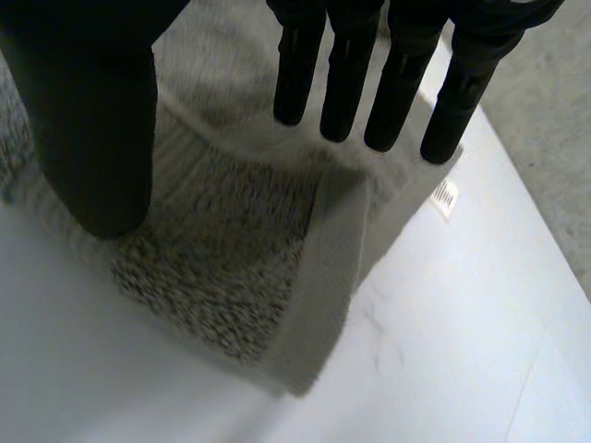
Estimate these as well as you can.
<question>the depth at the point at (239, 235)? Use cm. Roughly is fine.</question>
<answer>17 cm</answer>
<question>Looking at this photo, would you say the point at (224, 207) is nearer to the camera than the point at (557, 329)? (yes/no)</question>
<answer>yes</answer>
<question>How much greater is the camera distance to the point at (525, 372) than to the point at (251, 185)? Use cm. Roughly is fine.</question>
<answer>10 cm</answer>
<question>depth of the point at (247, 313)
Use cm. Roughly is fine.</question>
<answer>16 cm</answer>
